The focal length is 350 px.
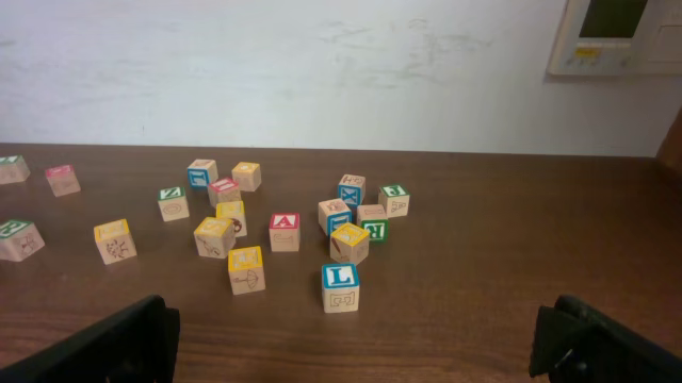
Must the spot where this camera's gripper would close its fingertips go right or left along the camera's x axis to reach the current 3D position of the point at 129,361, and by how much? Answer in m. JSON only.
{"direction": "left", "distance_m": 0.044}

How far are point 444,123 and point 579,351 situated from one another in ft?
1.89

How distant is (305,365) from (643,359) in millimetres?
239

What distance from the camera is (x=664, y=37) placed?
538mm

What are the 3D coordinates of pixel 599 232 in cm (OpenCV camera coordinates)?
(32.1, 5.2, 42.0)

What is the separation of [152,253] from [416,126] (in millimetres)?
456

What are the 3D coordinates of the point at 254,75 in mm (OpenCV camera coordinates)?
(-140, -193, 578)

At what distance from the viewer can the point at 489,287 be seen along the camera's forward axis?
336 millimetres

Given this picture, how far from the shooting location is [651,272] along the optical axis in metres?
0.36

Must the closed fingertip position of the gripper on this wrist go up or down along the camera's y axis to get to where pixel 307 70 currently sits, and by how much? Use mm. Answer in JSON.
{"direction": "up", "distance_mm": 234}

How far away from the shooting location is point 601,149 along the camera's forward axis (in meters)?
0.63

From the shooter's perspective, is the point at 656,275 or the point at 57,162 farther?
the point at 57,162

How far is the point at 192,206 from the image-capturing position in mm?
460

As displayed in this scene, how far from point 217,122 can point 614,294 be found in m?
0.60

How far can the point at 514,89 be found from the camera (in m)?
0.58

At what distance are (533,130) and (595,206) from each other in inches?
7.62

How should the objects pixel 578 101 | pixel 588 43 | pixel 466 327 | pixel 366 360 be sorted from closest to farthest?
pixel 366 360 < pixel 466 327 < pixel 588 43 < pixel 578 101

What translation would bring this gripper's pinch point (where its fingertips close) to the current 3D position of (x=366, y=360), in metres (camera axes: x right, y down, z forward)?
(0.022, 0.097, 0.171)

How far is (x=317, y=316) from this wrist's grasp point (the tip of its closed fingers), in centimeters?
22.2

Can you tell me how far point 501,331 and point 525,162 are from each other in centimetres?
39.5

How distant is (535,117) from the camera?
1.979 feet

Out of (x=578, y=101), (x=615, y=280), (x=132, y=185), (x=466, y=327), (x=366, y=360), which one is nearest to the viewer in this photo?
(x=366, y=360)

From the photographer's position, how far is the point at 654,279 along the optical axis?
35.0 centimetres

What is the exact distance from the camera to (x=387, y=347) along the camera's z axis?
27.7 centimetres

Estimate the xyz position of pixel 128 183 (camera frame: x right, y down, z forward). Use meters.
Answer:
(-0.313, -0.010, 0.513)

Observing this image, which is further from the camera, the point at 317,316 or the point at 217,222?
the point at 217,222

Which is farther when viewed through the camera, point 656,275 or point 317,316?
point 656,275
